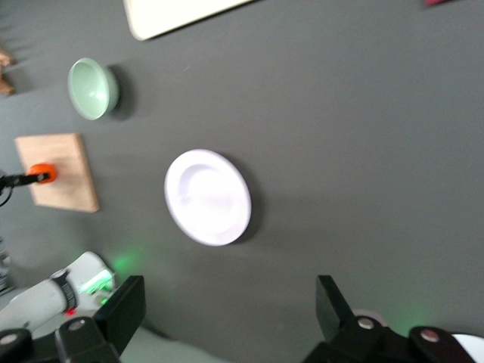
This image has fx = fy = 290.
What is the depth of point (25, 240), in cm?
121.7
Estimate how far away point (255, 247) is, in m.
0.660
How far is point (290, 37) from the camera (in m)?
0.496
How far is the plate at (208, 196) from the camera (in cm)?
62.8
